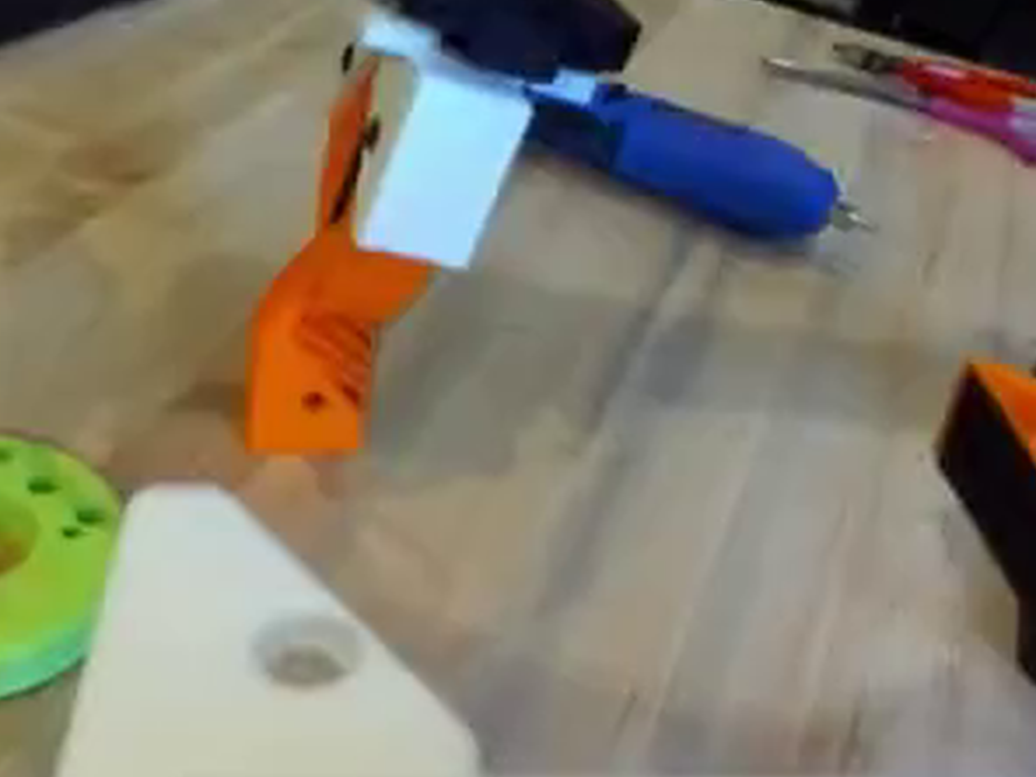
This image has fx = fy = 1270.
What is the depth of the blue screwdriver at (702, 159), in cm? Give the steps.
Physical size ≈ 4.3 cm
Edge pixels: (686, 207), (715, 121)
Size in the image = √((715 - 686)² + (207 - 121)²) = 91 px
Distance = focal length · physical size / size in the image = 1270 · 4.3 / 91 = 60.0 cm
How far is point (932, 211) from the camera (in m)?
0.68
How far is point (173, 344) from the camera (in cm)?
47.2
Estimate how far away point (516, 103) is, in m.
0.34
